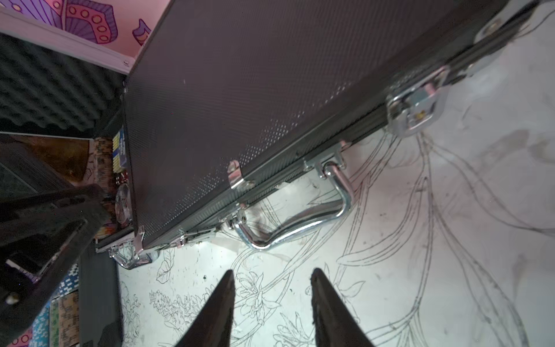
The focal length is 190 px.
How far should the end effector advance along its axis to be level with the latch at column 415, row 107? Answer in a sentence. Projected onto the approach axis, the distance from the fingertips to the latch at column 415, row 107 comes to 3.6 cm.
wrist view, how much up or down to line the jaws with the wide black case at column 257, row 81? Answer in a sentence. Seen from the wrist camera, the wide black case sits off the gripper axis vertically, at 8.0 cm up.
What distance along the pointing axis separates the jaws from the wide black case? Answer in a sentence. Ignoring sideways offset, the wide black case is ahead of the fingertips along the approach axis by 7.2 cm.
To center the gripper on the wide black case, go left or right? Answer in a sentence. To line up with the wide black case, the gripper must shift left.
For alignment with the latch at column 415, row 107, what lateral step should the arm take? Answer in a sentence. I need to move sideways to line up with the latch at column 415, row 107, and the move is 6.9 cm right.
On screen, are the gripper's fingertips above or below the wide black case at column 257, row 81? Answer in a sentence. The gripper's fingertips appear below the wide black case at column 257, row 81 in the picture.
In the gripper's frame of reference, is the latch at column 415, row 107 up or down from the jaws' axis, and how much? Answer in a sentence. The up/down offset of the latch at column 415, row 107 from the tool axis, in the tool frame, is 7.1 cm up.
